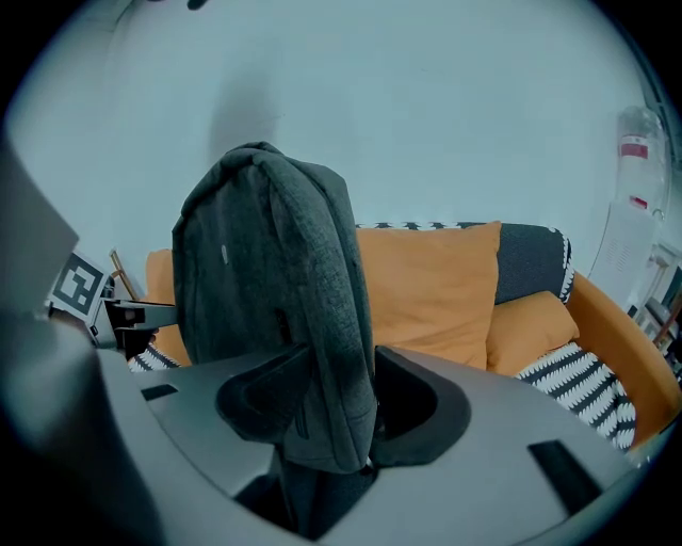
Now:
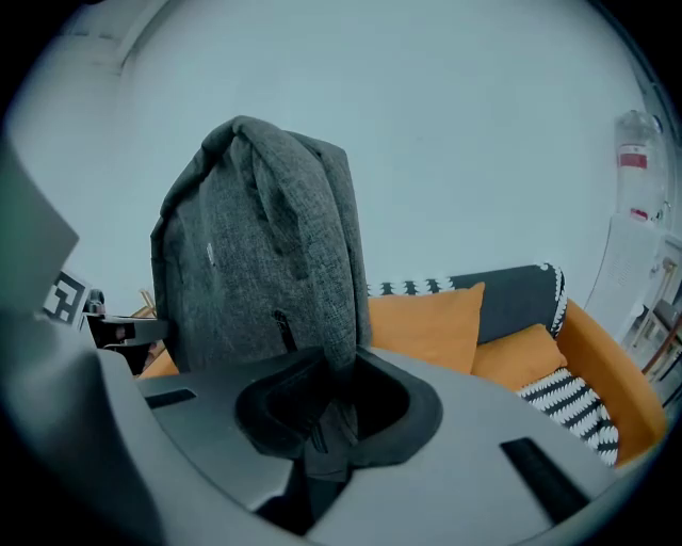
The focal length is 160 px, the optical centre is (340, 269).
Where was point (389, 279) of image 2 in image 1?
[387, 220]
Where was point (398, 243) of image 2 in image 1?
[398, 176]
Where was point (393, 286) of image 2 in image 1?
[391, 225]
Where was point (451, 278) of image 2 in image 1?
[459, 223]
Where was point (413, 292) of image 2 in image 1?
[416, 233]
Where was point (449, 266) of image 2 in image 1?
[454, 210]
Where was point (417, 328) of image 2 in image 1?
[429, 260]
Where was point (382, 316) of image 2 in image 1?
[380, 244]
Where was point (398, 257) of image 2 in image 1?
[397, 193]
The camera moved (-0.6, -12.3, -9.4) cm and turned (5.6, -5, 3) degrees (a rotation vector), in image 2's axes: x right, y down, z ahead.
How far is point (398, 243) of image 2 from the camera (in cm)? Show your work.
In image 1: (398, 176)
Lens distortion: too large to triangulate
Estimated depth ≈ 44.7 cm
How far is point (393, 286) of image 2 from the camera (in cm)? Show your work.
In image 1: (391, 225)
Lens distortion: small
With the camera's turn undone = (391, 225) rotated by (-5.6, 5, -3) degrees = (403, 237)
Disparity in y = 237 - 286 = -49 px
Pixels from centre = 237 - 269 = -32 px
Depth = (focal length · move down - pixels from centre · move ahead) / disparity = (160 · (-12.3) - (-32) · (-9.4)) / (-49) = (-1968 - 300.8) / (-49) = -2268.8 / (-49) = 46.3 cm
